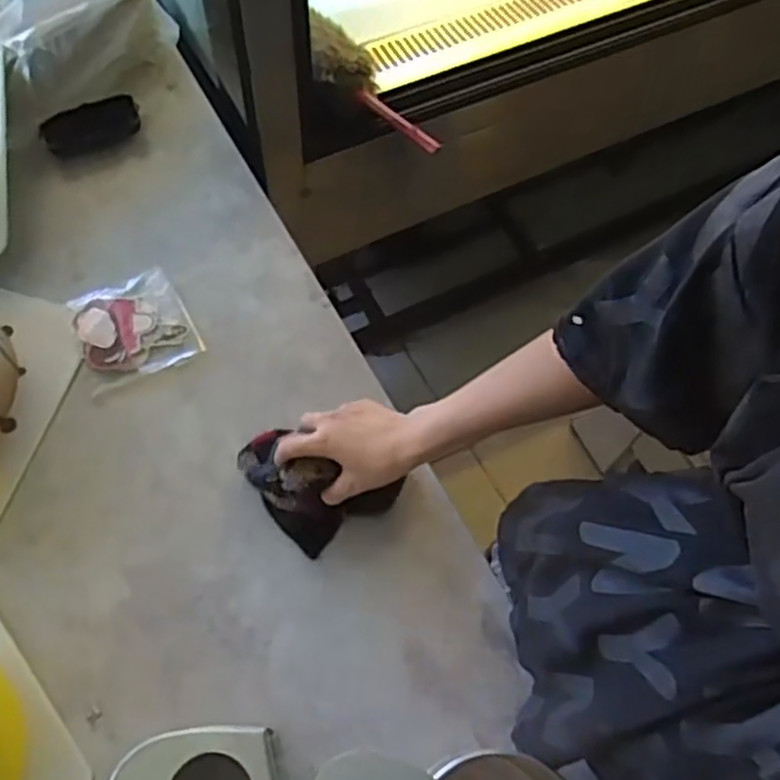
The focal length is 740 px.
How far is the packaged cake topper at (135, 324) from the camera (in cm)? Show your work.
Opposite edges: (82, 357), (191, 317)
Physical span ~ 11.4 cm
Span in the image = sqrt((191 - 82)**2 + (357 - 317)**2) = 116 px
Depth = focal length * physical span / span in the image = 740 * 11.4 / 116 = 72.7 cm
